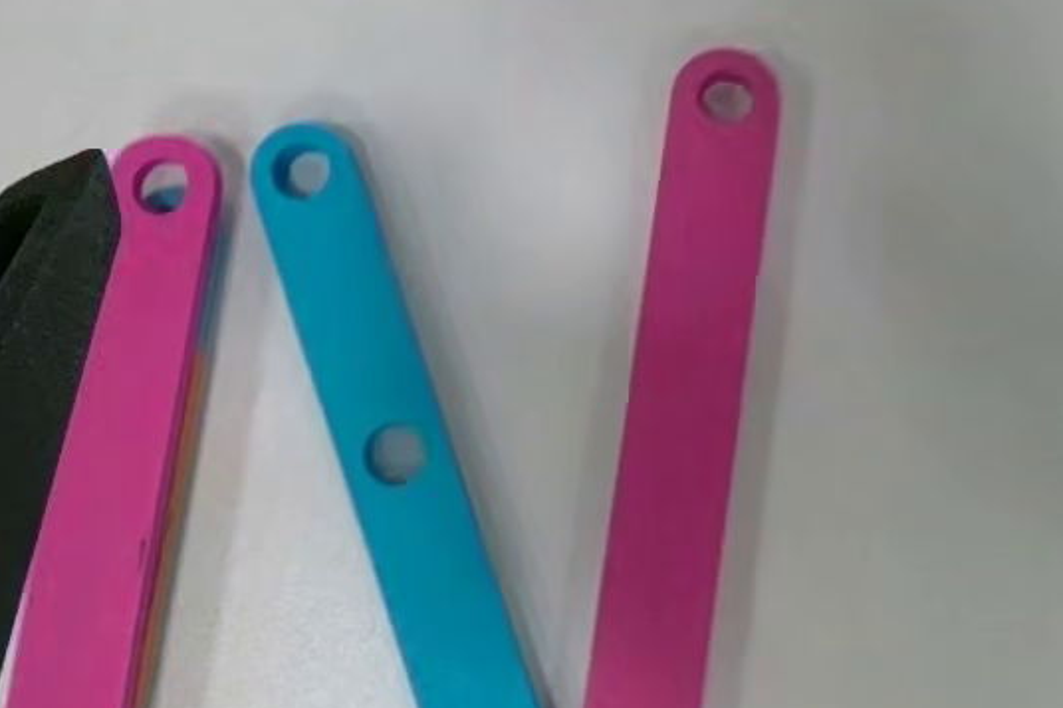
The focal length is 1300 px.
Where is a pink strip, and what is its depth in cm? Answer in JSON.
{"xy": [726, 106], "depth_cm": 21.8}
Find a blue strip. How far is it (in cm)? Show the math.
Location: (330, 244)
Edges: (349, 489), (455, 455)
Span in the image = sqrt((455 - 349)**2 + (489 - 455)**2) = 111 px
True span ~ 1.8 cm
Depth = focal length * true span / span in the image = 1300 * 1.8 / 111 = 21.1 cm
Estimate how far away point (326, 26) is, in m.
0.230
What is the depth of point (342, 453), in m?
0.208
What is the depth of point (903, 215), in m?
0.211
